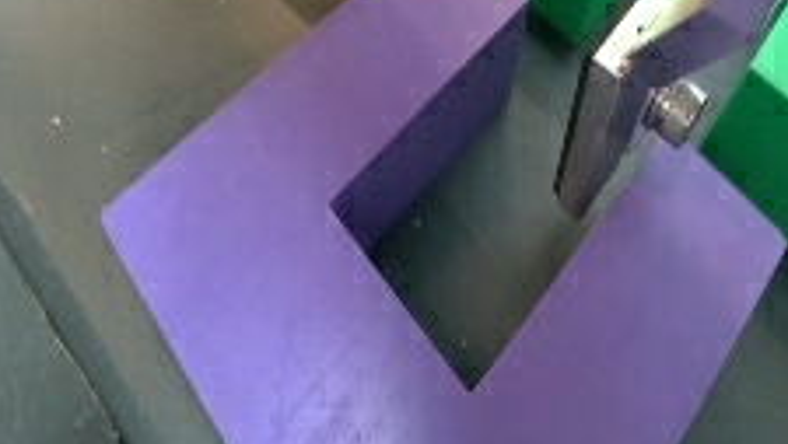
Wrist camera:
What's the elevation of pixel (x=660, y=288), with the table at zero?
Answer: Around 0.029 meters
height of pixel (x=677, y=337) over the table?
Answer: Around 0.029 meters
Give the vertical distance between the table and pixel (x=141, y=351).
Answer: Around 0.000 meters
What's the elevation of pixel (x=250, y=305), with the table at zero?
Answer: Around 0.030 meters
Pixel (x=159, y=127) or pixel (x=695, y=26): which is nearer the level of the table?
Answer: Pixel (x=159, y=127)
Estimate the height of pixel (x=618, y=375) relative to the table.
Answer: Around 0.029 meters
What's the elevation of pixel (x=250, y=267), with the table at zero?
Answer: Around 0.030 meters
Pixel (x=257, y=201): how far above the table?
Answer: Around 0.030 meters
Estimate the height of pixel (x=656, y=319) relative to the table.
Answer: Around 0.029 meters
